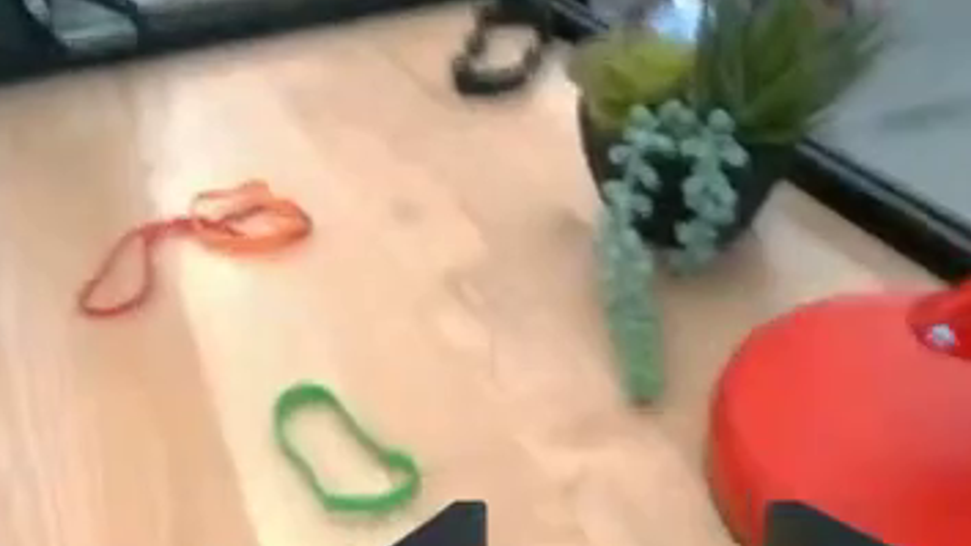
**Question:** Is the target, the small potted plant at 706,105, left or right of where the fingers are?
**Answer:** Right.

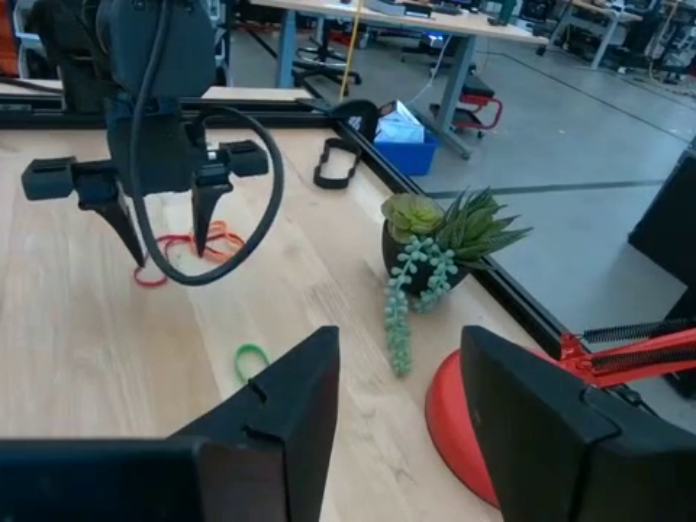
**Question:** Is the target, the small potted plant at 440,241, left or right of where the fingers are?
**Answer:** Right.

